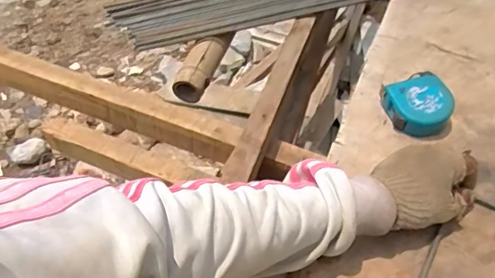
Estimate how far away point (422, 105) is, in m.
0.604
